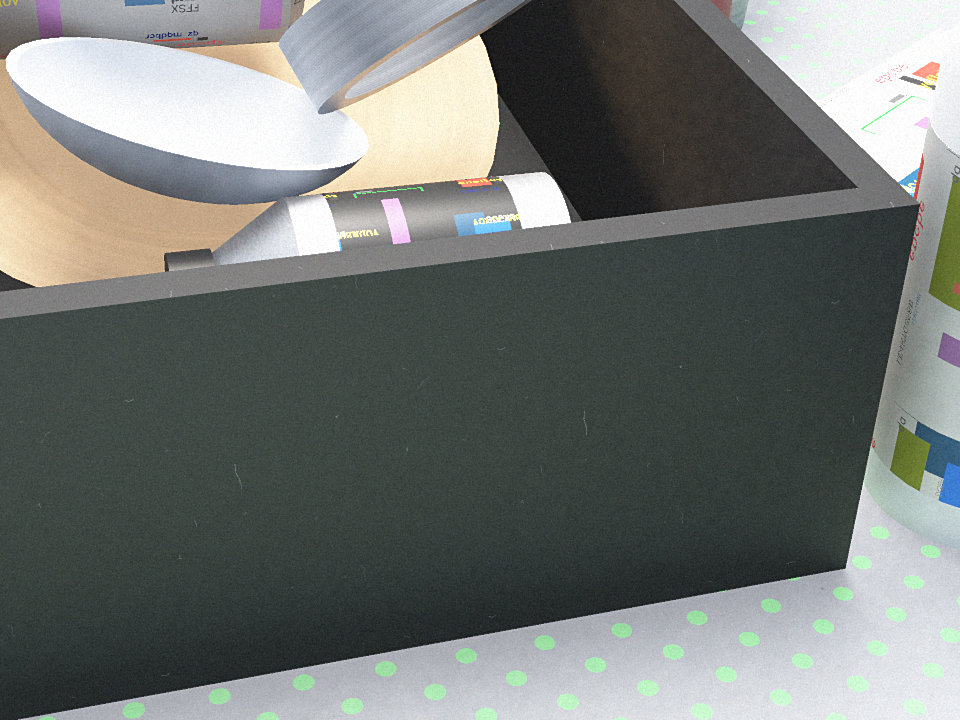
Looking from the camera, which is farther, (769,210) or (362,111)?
(362,111)

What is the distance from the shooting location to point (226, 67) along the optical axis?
1.751 ft

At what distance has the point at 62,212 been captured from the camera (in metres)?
0.524

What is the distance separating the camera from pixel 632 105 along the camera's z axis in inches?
21.31

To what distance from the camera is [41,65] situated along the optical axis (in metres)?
0.491

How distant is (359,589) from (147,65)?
0.699 ft

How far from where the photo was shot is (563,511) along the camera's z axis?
1.350 feet

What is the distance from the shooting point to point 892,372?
1.504ft

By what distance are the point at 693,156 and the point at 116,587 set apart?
225 millimetres

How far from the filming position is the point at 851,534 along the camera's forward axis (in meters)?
0.447

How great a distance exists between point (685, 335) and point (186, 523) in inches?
5.14

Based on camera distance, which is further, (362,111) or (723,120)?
(362,111)

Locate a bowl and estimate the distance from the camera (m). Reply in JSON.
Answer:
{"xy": [182, 119], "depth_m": 0.524}

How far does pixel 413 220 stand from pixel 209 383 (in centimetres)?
11.3

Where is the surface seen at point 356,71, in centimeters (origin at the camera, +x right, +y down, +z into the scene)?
(-3.6, -8.5, 46.3)

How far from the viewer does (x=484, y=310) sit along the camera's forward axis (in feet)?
1.210

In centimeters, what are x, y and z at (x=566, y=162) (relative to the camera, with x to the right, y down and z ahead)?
(3.4, -7.8, 62.3)
